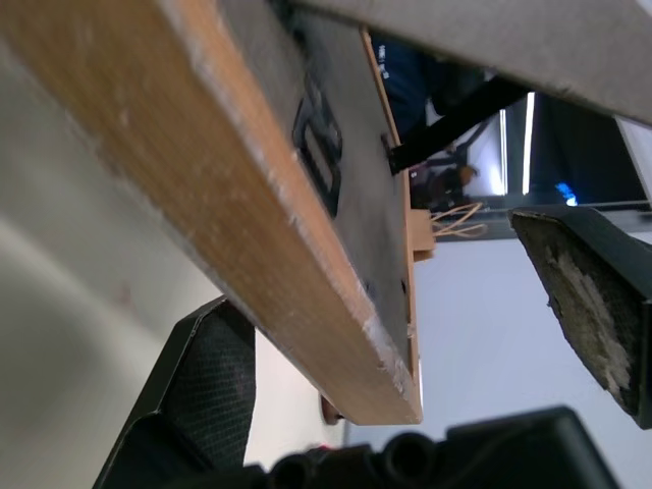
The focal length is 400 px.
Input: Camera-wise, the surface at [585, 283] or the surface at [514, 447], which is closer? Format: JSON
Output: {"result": "surface at [514, 447]"}
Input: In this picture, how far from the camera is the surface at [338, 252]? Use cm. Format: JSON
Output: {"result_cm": 6}
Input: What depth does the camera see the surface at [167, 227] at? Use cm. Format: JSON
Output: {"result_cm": 5}
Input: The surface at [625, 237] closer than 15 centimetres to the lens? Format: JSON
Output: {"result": true}
